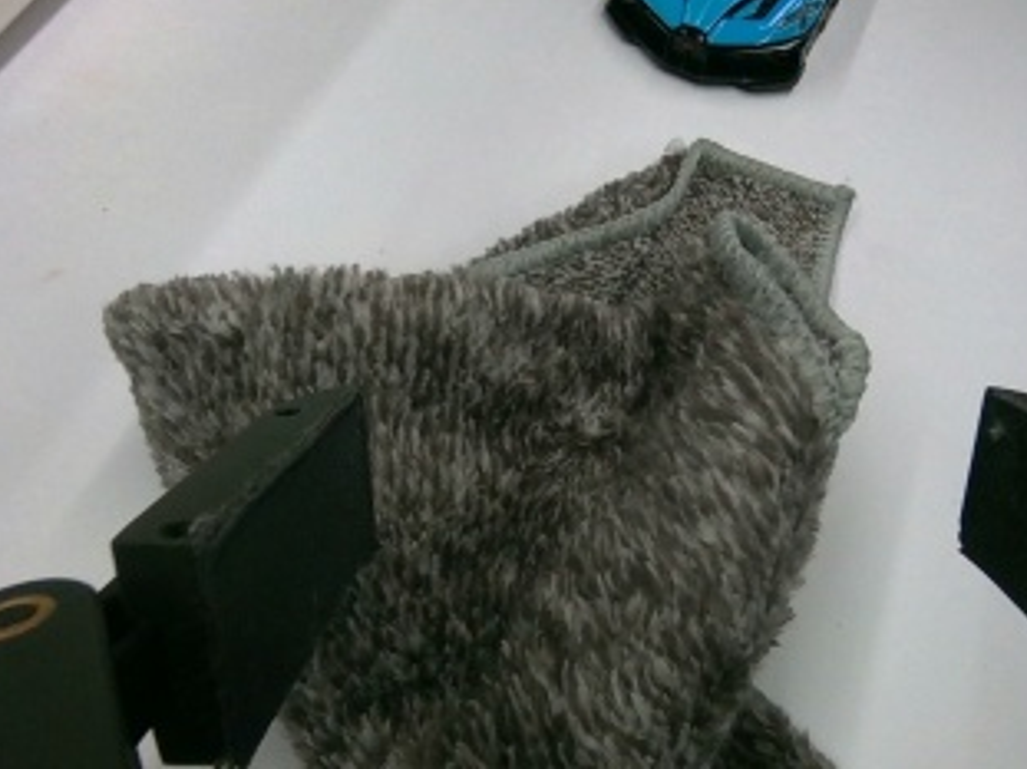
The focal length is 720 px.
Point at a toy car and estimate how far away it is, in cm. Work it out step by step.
Position in the image: (728, 31)
Edge pixels: (622, 33), (817, 33)
Size in the image = 817 - 622 = 195 px
Physical size ≈ 6.0 cm
Depth = focal length · physical size / size in the image = 720 · 6.0 / 195 = 22.2 cm
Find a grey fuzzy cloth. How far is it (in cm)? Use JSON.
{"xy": [612, 377], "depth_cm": 14.6}
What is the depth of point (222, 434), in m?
0.119
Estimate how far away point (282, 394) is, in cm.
12.0
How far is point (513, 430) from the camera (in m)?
0.132
